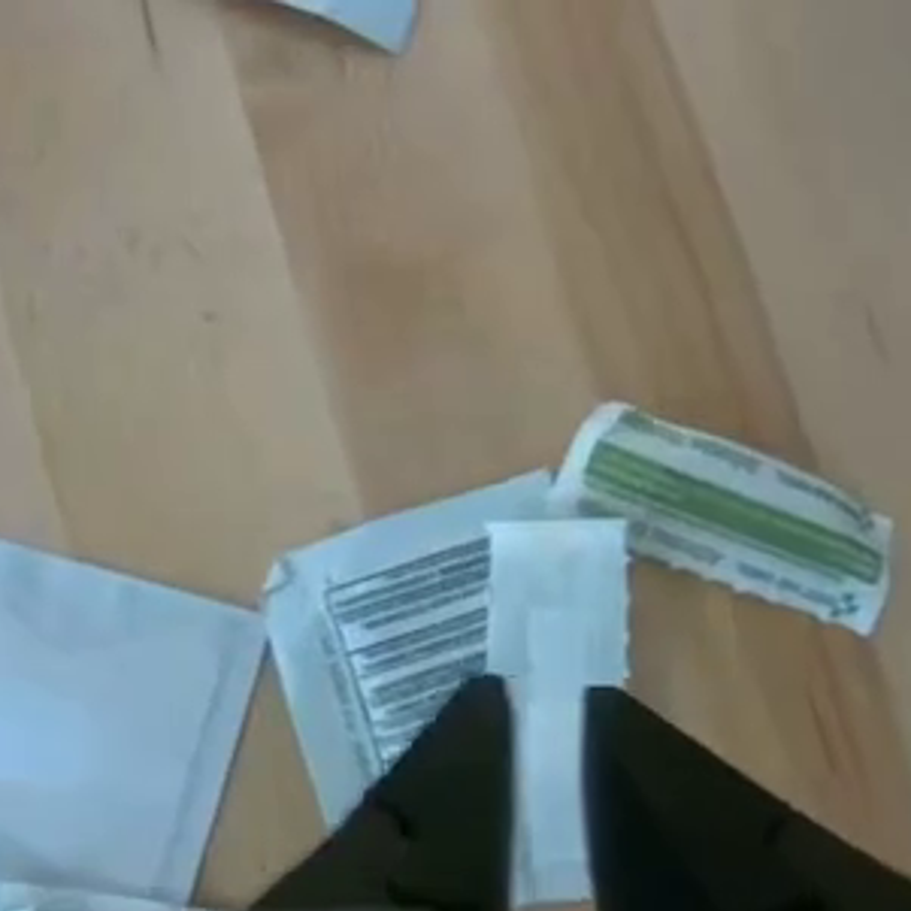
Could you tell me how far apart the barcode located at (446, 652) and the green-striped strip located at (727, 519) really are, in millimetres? 53
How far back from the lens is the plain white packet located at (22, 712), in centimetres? 15
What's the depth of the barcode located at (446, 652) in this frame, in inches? 6
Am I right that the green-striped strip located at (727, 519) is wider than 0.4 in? yes
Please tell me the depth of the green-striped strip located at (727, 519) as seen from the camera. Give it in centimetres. 17
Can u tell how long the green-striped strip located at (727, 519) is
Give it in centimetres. 6
